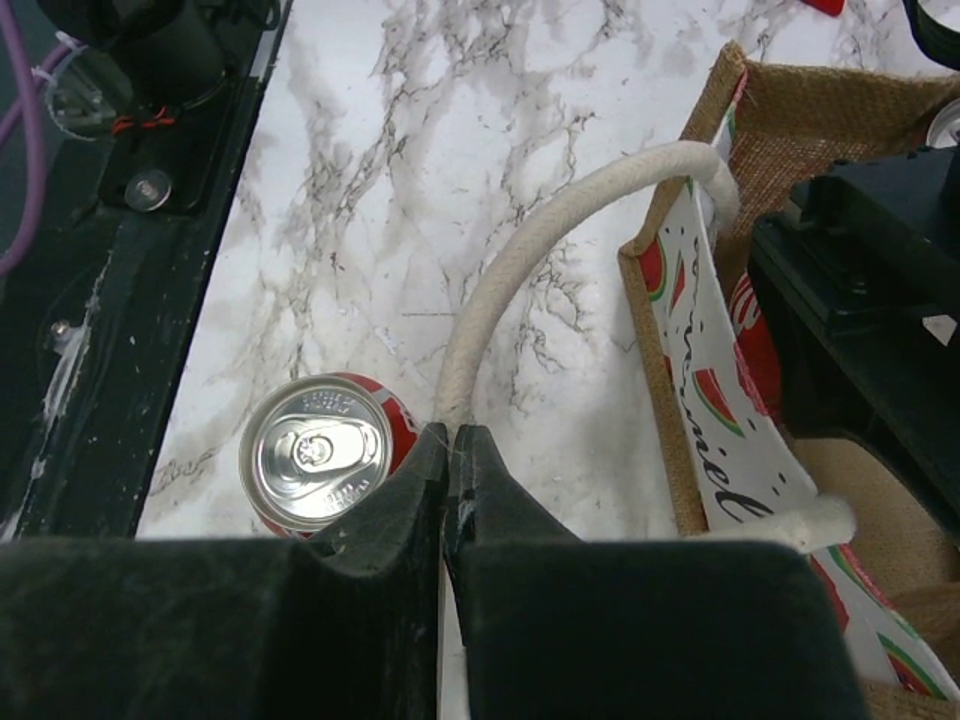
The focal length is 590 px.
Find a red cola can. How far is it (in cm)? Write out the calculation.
Location: (324, 441)
Edge pixels: (249, 498), (390, 391)
Size in pixels = sqrt((390 - 249)^2 + (498 - 391)^2) = 177 px
Actual size ≈ 6.0 cm
Distance from the camera = focal length * actual size / size in pixels = 590 * 6.0 / 177 = 20.0 cm
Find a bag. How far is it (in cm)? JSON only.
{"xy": [782, 120], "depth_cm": 20.2}
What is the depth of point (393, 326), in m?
0.339
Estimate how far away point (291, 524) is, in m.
0.198
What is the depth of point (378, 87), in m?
0.392
